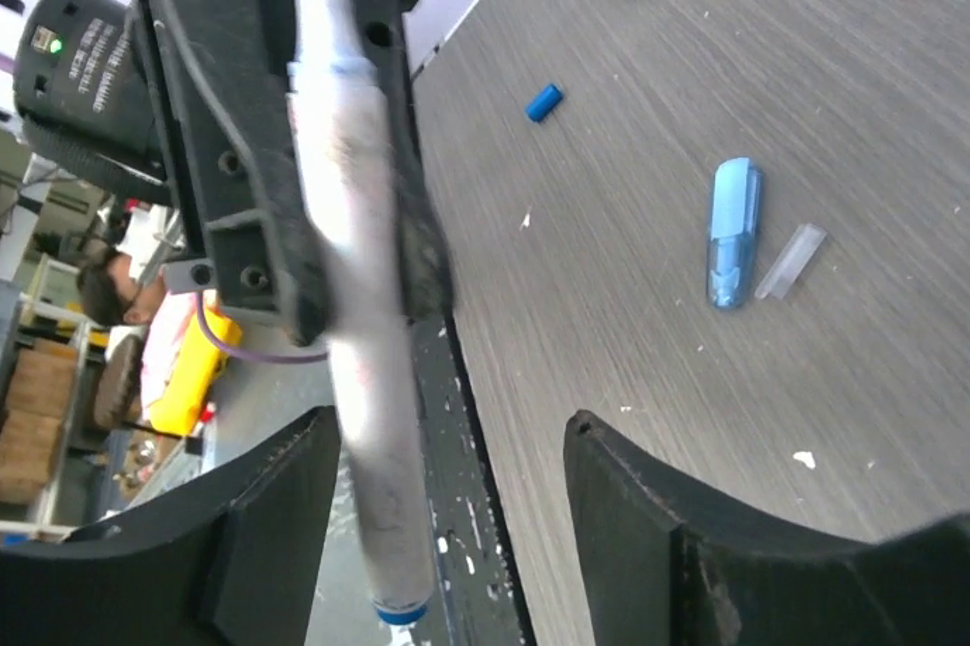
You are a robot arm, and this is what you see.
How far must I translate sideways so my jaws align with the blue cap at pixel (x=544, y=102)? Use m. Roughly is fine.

Just about 0.07 m to the right.

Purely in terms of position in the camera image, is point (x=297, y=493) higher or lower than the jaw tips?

Point (x=297, y=493) is lower in the camera image.

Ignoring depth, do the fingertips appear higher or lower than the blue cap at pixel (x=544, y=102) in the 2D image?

The fingertips are lower in the 2D image.

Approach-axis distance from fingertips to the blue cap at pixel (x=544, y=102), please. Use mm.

395 mm forward.

